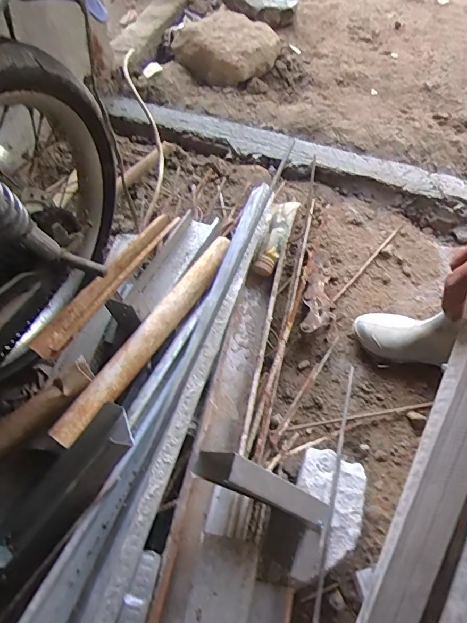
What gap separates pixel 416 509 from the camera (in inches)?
13.64

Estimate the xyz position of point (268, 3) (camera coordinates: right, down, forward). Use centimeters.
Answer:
(13.4, -118.1, 157.3)

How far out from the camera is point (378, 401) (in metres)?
0.821

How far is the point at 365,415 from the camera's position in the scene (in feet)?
2.633

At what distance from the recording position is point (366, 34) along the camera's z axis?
1.590 meters

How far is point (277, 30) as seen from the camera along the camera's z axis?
148.8cm

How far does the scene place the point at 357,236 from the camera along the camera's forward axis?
1.051 metres

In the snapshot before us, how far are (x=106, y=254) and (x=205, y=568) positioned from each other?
2.158 ft

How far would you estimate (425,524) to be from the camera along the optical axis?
34.2 cm

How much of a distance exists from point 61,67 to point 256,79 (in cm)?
97.2

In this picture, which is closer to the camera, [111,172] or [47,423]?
[47,423]

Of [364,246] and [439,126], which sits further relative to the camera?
[439,126]

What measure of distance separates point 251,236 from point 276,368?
0.248m

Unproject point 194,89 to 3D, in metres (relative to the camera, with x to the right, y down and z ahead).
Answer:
(-0.129, -0.743, 1.374)

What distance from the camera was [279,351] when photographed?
2.566 ft

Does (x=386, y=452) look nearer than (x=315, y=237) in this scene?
Yes

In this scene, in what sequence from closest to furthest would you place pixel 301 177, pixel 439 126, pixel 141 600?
pixel 141 600
pixel 301 177
pixel 439 126

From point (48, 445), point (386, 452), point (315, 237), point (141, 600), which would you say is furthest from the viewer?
point (315, 237)

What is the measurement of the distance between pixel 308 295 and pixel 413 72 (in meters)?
1.131

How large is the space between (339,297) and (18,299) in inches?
25.51

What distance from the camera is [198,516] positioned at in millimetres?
597

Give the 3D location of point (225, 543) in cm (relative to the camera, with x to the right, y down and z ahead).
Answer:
(-1.0, 31.0, 54.6)

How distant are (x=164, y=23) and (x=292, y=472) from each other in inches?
62.66
